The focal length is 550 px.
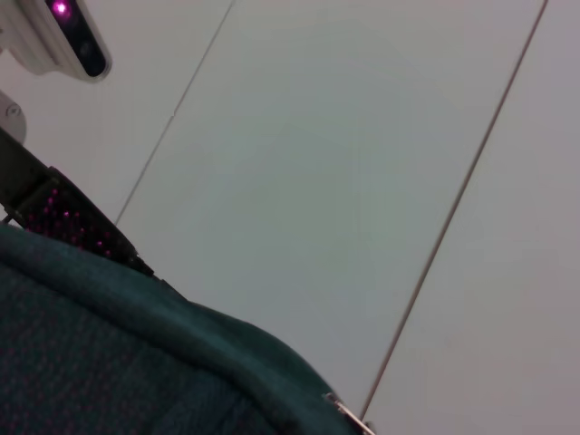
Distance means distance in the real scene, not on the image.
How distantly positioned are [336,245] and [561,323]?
0.196 metres

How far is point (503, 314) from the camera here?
0.439 meters

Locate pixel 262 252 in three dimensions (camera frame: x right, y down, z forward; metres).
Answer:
(-0.034, 0.033, 0.544)

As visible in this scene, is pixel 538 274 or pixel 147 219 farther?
pixel 147 219

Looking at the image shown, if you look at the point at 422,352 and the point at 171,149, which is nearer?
the point at 422,352

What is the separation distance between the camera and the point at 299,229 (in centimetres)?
53.4

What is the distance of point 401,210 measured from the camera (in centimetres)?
49.7

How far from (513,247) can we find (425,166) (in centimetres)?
10.5

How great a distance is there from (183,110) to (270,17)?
0.144m

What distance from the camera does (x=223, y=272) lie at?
556 mm

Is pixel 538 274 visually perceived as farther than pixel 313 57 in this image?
No

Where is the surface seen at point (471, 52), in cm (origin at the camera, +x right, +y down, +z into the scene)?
(16.3, -15.5, 51.4)

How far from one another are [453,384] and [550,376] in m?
0.071

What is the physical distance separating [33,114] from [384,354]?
56.7 centimetres

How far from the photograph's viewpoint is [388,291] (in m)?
0.482

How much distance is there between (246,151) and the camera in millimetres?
586

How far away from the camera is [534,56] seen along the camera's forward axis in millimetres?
489

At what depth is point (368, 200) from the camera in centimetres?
51.3

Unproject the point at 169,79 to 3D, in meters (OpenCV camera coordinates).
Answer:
(-0.152, -0.168, 0.661)

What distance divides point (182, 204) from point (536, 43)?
381 millimetres

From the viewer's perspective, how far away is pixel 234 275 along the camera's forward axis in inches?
21.63
